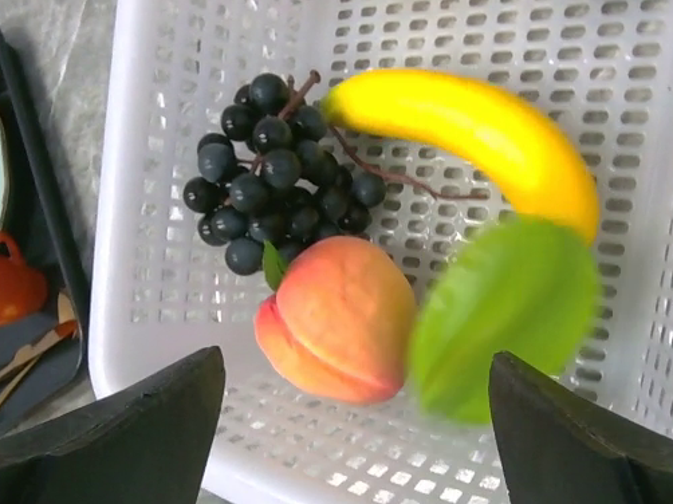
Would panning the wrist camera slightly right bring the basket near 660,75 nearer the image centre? Yes
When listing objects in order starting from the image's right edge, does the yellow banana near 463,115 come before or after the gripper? Before
